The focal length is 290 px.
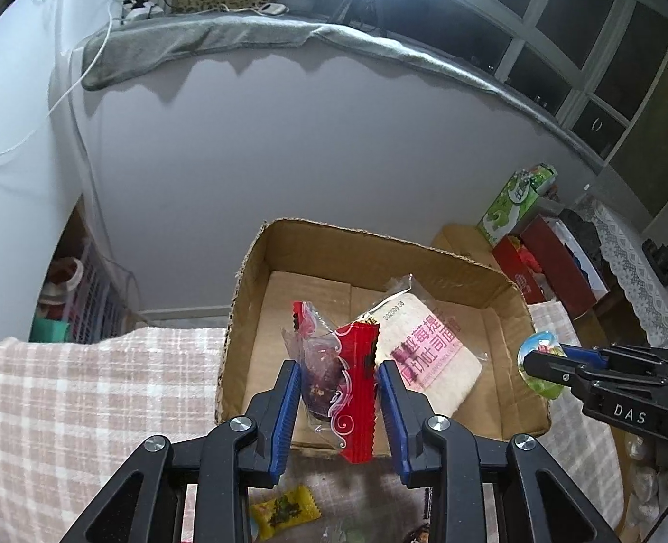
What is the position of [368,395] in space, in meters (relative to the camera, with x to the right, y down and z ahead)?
(0.014, 0.049, 0.108)

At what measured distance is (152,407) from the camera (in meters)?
0.17

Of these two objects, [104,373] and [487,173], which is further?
[487,173]

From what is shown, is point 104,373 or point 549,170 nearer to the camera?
point 104,373

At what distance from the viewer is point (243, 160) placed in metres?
0.53

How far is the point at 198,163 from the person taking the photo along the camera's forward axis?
50.7 centimetres

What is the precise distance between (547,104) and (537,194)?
1.33m

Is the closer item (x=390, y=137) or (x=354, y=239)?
(x=354, y=239)

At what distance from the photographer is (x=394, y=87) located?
0.47 m

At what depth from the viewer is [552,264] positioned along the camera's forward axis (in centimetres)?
66.0

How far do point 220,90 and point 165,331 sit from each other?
0.41 m

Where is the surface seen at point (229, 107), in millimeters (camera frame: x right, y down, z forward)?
(-185, -294, 438)

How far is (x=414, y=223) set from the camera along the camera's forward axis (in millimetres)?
809

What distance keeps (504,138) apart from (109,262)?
1085 mm

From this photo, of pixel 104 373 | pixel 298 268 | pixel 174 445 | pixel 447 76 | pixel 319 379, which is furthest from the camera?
pixel 447 76

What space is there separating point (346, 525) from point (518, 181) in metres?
0.88

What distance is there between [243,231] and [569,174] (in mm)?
1075

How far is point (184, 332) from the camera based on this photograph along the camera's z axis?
221 millimetres

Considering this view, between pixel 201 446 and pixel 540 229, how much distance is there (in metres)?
0.90

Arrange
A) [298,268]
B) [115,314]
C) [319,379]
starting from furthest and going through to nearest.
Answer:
1. [115,314]
2. [298,268]
3. [319,379]

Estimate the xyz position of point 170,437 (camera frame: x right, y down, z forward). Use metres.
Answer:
(-0.120, 0.117, 0.161)

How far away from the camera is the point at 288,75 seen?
1.372 ft

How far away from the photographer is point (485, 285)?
278mm
